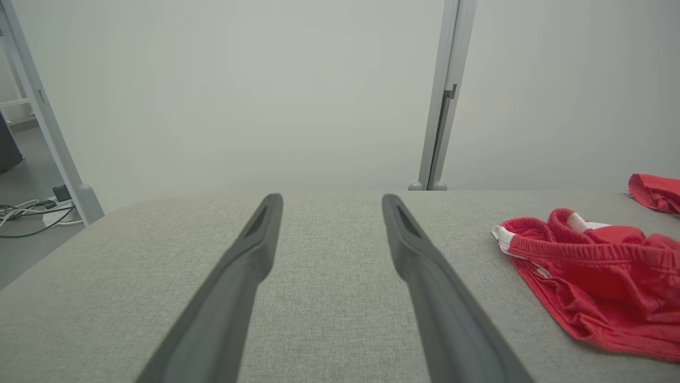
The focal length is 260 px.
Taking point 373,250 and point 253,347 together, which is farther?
point 373,250

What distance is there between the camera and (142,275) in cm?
26.3

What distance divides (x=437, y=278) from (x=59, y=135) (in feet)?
3.399

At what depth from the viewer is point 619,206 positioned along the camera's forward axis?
369mm

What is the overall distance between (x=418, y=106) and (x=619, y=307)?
53.6cm

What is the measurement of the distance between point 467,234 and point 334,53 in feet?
1.587

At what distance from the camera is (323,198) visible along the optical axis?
41.0cm

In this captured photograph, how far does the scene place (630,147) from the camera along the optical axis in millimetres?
687

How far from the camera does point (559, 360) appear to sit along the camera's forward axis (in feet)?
0.583

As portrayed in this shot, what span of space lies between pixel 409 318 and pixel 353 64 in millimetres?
550

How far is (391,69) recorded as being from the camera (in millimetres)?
613

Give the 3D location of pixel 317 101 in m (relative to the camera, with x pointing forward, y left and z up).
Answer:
(0.646, 0.053, 0.193)

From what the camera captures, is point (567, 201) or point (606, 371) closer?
point (606, 371)

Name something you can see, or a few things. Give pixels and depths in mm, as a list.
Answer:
- garment (595, 276): 198 mm

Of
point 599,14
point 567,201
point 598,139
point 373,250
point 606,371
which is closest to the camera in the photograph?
point 606,371

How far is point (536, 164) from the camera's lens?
28.24 inches

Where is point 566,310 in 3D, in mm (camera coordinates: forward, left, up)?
(205, -186, -108)

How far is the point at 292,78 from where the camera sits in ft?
2.047
